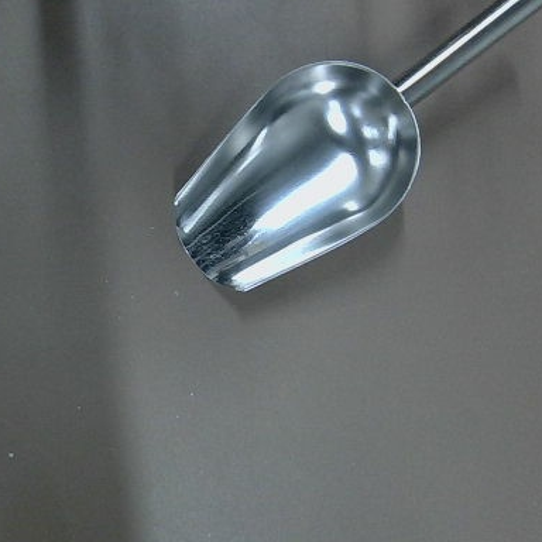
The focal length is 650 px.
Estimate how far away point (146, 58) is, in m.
0.41
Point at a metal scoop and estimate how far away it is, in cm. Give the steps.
Position in the image: (301, 172)
Opposite edges: (312, 65), (417, 170)
Size in pixels = √((417 − 312)² + (170 − 65)²) = 148 px
Physical size ≈ 8.3 cm
Distance = focal length × physical size / size in pixels = 650 × 8.3 / 148 = 36.5 cm
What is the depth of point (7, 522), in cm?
40.5
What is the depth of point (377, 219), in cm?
36.4
